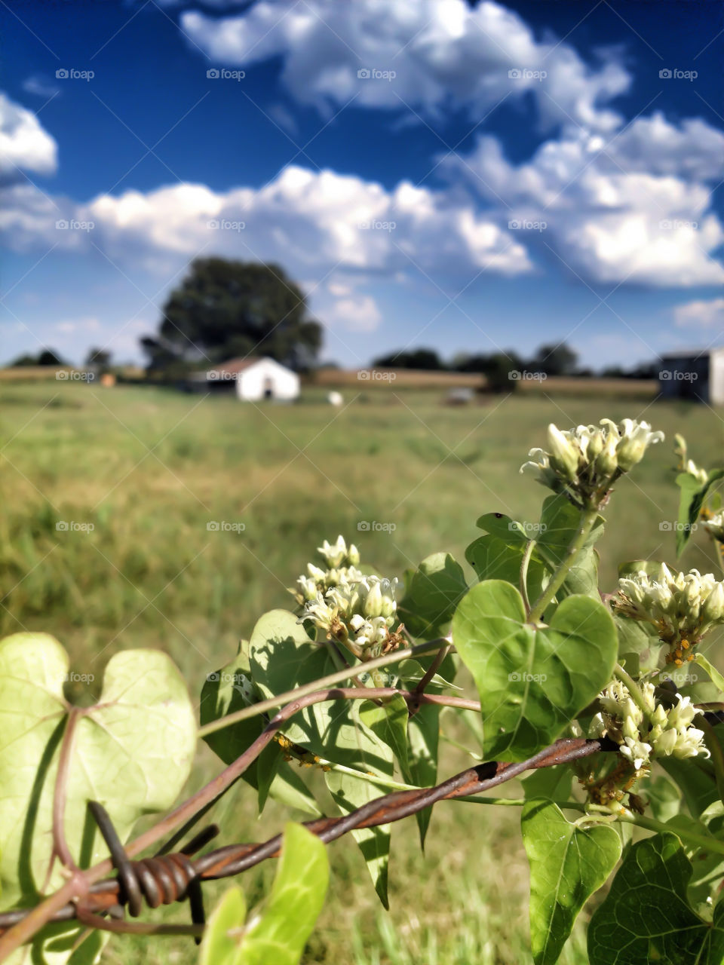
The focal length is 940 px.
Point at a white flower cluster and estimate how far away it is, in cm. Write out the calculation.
Position in the image: (590, 457)
Opposite edges: (520, 471), (662, 433)
Size in pixels = sqrt((662 - 520)^2 + (471 - 433)^2) = 147 px
True size: about 3.0 cm
Distance = focal length * true size / size in pixels = 940 * 3.0 / 147 = 19.2 cm
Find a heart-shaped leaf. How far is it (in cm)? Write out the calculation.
Position in the image: (324, 726)
Opposite edges: (269, 613), (385, 905)
Size in pixels = sqrt((385 - 269)^2 + (905 - 613)^2) = 314 px
True size: about 6.9 cm
Distance = focal length * true size / size in pixels = 940 * 6.9 / 314 = 20.7 cm
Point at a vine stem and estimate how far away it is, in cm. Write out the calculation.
Position in the image: (319, 686)
Opposite edges: (199, 730), (446, 640)
Size in pixels = sqrt((446 - 199)^2 + (730 - 640)^2) = 263 px
True size: about 5.0 cm
Distance = focal length * true size / size in pixels = 940 * 5.0 / 263 = 17.9 cm
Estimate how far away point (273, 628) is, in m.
0.212
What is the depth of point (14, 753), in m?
0.173
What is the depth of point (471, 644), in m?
0.178
